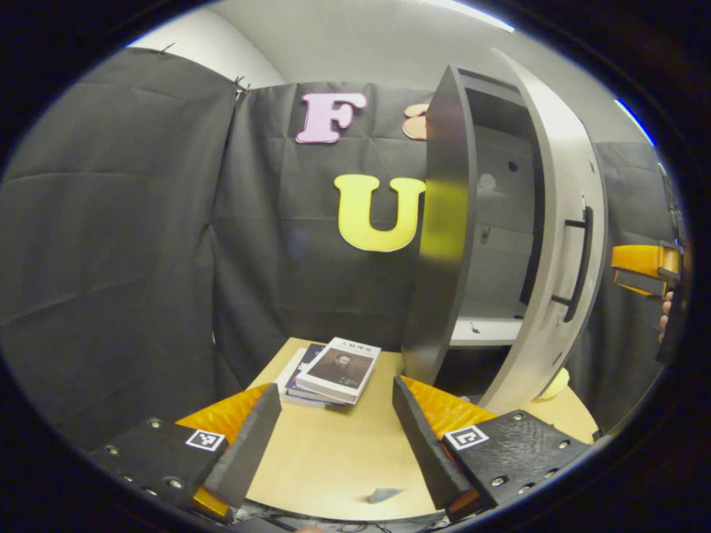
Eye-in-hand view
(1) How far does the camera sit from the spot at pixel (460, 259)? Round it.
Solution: 15 inches
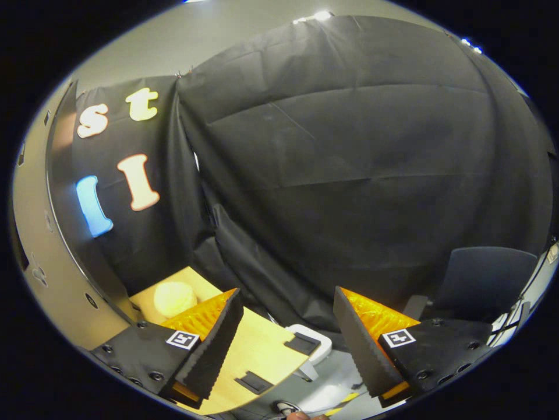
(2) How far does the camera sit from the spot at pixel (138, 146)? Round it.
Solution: 28 inches
